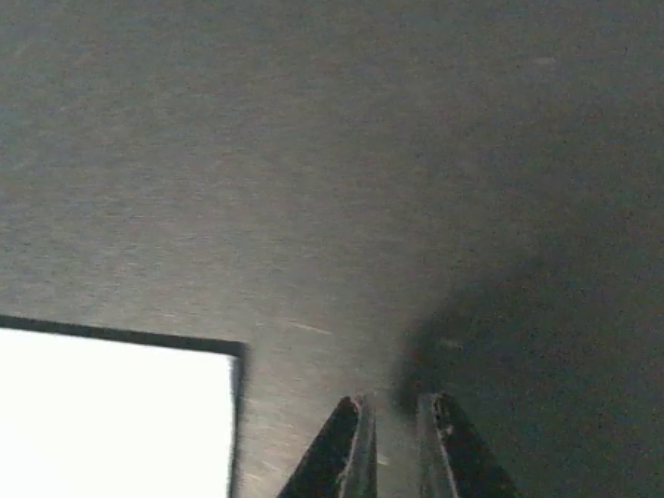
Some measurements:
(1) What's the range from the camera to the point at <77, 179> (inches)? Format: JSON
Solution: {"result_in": 4.8}
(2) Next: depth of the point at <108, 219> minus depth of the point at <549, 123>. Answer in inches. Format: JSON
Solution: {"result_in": 0.9}
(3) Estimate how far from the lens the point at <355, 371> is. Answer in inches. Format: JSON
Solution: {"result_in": 4.3}
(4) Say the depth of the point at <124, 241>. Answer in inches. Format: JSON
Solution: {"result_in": 4.7}
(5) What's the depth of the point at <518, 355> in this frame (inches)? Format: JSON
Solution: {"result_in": 4.0}
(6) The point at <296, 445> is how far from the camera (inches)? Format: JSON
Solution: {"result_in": 4.5}
